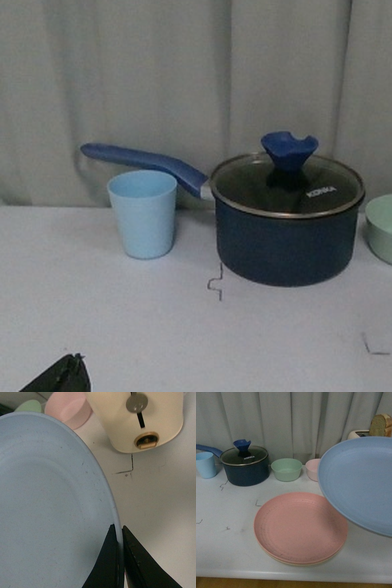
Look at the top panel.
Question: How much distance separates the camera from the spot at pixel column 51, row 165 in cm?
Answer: 69.5 cm

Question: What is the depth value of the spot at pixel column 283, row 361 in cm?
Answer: 45.9 cm

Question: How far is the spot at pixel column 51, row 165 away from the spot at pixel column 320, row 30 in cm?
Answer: 36.2 cm

